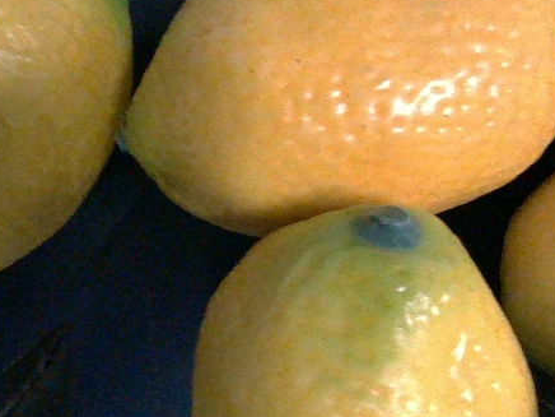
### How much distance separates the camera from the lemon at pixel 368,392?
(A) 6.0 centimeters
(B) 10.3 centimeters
A

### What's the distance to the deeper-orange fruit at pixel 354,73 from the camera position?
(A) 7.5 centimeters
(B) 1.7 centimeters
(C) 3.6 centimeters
A

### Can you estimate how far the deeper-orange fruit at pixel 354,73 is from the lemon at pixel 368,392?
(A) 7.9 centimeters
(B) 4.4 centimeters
B

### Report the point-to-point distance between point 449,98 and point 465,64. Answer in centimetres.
0.5 centimeters

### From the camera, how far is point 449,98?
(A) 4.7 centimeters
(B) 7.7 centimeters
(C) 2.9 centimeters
B

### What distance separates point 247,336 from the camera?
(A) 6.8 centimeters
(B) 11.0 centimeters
A

